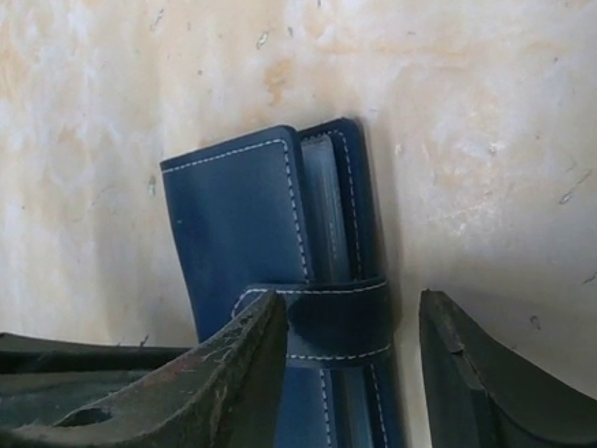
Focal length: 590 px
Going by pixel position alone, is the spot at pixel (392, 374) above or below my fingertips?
Below
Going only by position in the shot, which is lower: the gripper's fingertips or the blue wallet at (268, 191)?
The gripper's fingertips
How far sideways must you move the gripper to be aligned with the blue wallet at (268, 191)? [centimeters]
Left by 2.4 centimeters
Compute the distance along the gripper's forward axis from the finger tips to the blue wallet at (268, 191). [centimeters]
2.9 centimeters
